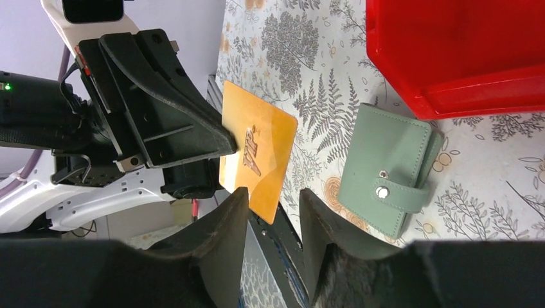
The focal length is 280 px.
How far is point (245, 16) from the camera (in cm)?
49.0
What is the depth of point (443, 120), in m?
0.20
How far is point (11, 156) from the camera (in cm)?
59.9
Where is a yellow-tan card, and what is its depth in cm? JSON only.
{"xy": [261, 126], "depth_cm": 15.3}
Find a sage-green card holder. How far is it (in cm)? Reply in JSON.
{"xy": [396, 142], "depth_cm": 22.3}
